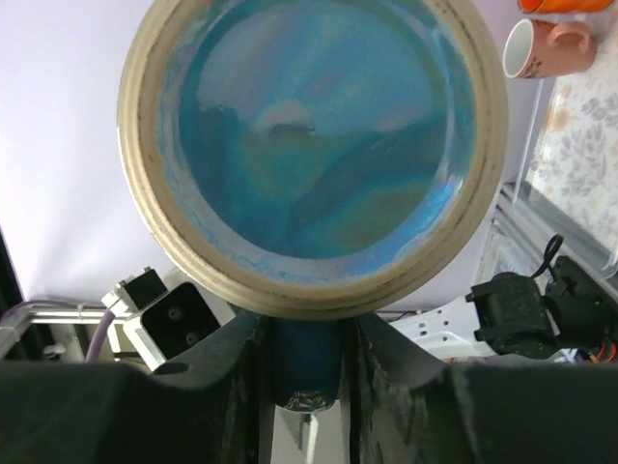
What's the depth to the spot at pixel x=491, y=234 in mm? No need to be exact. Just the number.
772
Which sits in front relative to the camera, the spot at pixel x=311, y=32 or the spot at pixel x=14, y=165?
spot at pixel x=311, y=32
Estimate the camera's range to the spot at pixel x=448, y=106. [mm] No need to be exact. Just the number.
91
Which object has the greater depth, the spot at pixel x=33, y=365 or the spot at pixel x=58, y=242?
spot at pixel x=58, y=242
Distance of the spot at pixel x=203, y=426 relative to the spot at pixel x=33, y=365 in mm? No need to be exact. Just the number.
35
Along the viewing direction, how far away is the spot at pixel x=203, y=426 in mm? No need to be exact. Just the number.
64
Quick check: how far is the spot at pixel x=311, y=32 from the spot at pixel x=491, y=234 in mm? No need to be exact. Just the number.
764
